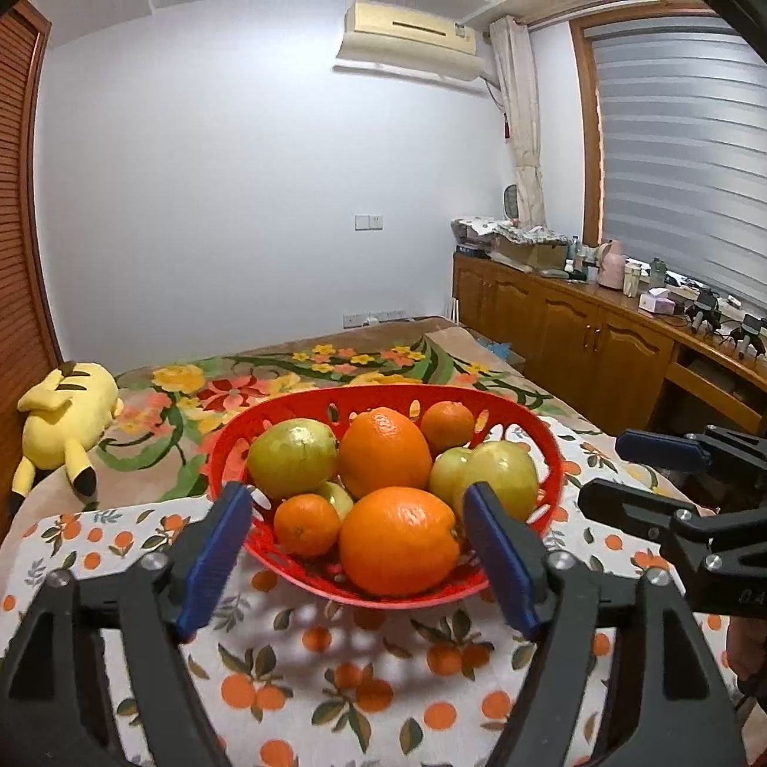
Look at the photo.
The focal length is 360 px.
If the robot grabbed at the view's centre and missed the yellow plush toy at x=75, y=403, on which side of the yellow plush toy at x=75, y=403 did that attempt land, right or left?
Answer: right
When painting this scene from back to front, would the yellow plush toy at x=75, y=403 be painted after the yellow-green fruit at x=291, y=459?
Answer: no
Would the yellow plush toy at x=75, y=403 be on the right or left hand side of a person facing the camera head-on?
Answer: right
